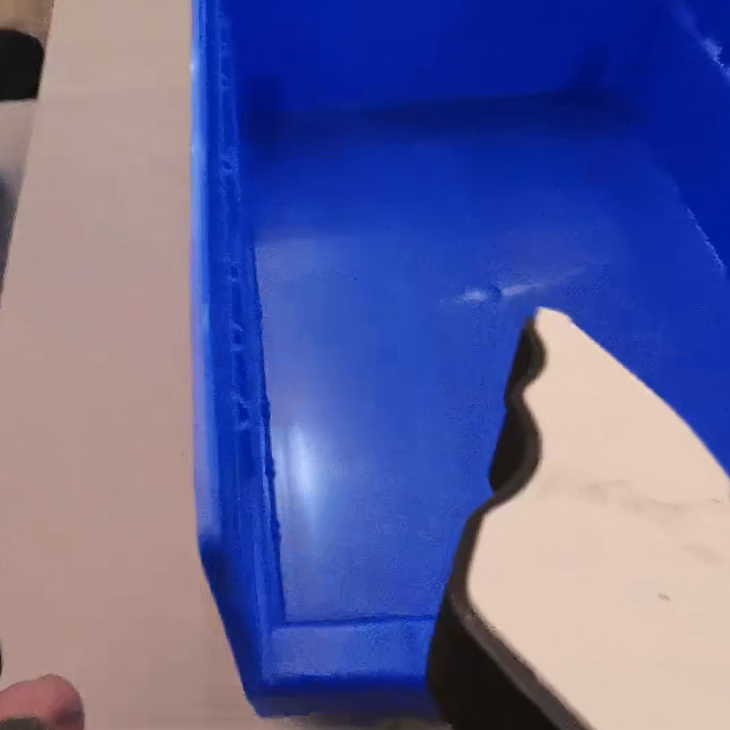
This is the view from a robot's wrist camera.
Looking through the camera, the surface at (104, 281) is about 287 millimeters away.
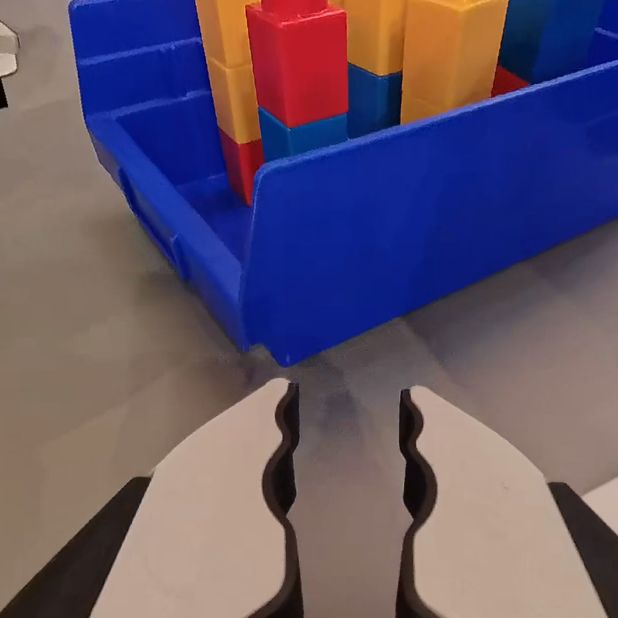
Looking through the camera, the surface at (105, 250) is about 328 millimeters away.
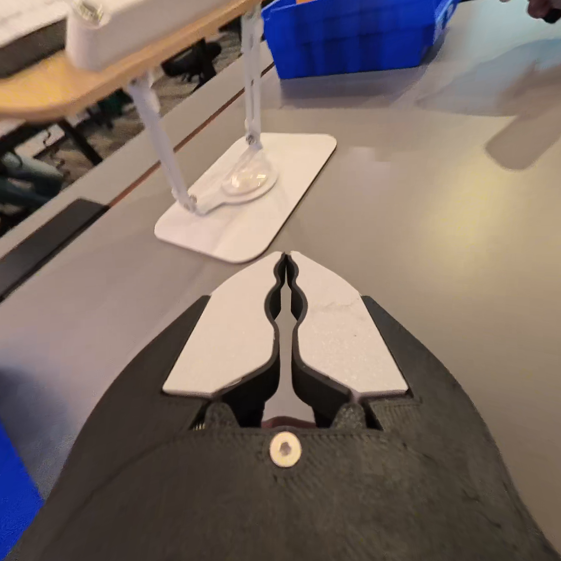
Looking through the camera, the surface at (9, 476) is about 178 millimeters away.
